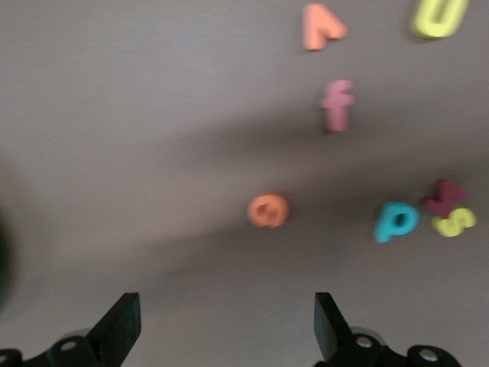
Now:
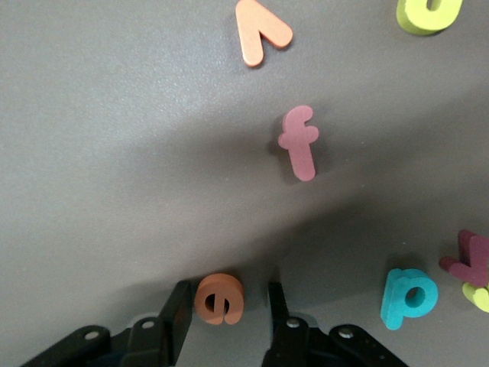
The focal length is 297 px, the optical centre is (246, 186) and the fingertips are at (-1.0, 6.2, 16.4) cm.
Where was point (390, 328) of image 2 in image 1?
[379, 241]
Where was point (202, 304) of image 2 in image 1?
[255, 210]
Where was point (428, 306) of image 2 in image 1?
[408, 227]
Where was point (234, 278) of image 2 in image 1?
[278, 196]
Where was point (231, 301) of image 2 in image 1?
[276, 211]
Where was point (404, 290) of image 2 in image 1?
[393, 215]
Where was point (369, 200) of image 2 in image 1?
[378, 150]
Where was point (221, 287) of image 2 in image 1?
[270, 200]
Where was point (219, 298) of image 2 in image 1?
[267, 207]
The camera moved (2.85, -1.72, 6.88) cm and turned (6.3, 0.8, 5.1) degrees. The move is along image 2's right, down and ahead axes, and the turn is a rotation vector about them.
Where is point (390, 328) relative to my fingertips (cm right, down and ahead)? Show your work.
In image 1: (379, 241)
Lens distortion: small
Without the rotation = (379, 241) rotated by (-6.3, -0.8, -5.1) degrees = (383, 263)
Parallax in y = 263 - 328 = -65 px
Pixels from centre = 263 - 186 = 77 px
Depth = (focal length * move down - pixels from centre * move ahead) / parallax = (297 * (-1.72) - 77 * 6.88) / (-65) = (-510.84 - 529.76) / (-65) = -1040.6 / (-65) = 16.0 cm
Right of the camera = (x - centre x) * depth / focal length = (390 - 246) * 16.0 / 297 = 7.8 cm
Down from the camera = (y - centre y) * depth / focal length = (328 - 186) * 16.0 / 297 = 7.6 cm
From the fingertips = (right, down, depth) - fingertips = (7.8, 7.6, 16.0) - (-1.0, 6.2, 16.4) = (8.8, 1.4, -0.4) cm
Between the fingers? no
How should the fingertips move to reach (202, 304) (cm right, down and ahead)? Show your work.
In image 1: (255, 210)
Lens distortion: small
Without the rotation = (255, 210) rotated by (-6.3, -0.8, -5.1) degrees = (255, 243)
Parallax in y = 243 - 304 = -61 px
Pixels from centre = 243 - 186 = 57 px
Depth = (focal length * move down - pixels from centre * move ahead) / parallax = (297 * (-1.72) - 57 * 6.88) / (-61) = (-510.84 - 392.16) / (-61) = -903 / (-61) = 14.8 cm
Right of the camera = (x - centre x) * depth / focal length = (202 - 246) * 14.8 / 297 = -2.2 cm
Down from the camera = (y - centre y) * depth / focal length = (304 - 186) * 14.8 / 297 = 5.9 cm
From the fingertips = (right, down, depth) - fingertips = (-2.2, 5.9, 14.8) - (-1.0, 6.2, 16.4) = (-1.2, -0.3, -1.6) cm
Between the fingers? yes
